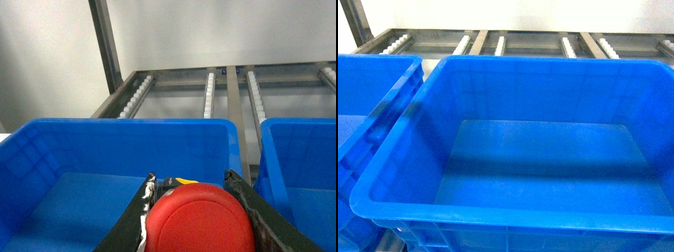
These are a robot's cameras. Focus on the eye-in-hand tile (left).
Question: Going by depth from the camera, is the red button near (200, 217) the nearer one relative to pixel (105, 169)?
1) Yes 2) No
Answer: 1

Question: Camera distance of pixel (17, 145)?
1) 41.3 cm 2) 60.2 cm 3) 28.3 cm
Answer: 1

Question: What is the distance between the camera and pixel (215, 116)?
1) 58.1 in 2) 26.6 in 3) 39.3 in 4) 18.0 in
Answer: 3

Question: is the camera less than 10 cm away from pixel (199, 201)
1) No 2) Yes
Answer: 2

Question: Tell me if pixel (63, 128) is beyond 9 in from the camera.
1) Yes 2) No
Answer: 1

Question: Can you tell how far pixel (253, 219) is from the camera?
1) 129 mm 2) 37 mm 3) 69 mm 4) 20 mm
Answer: 3

